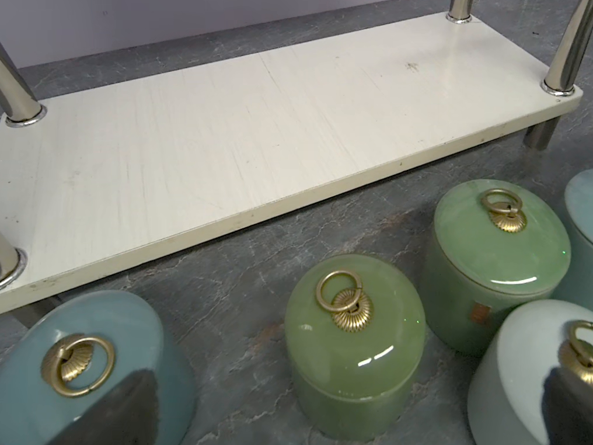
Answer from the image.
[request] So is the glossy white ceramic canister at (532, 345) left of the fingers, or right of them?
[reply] Right!
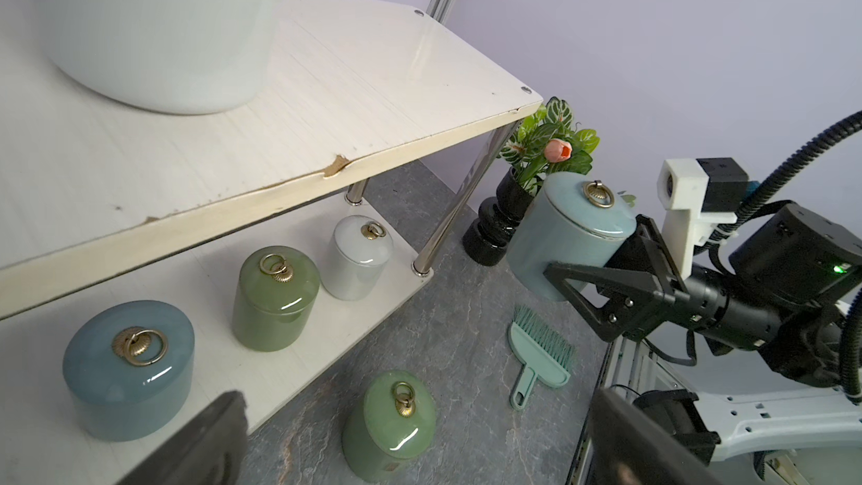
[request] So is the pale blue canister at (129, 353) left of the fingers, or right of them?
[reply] Left!
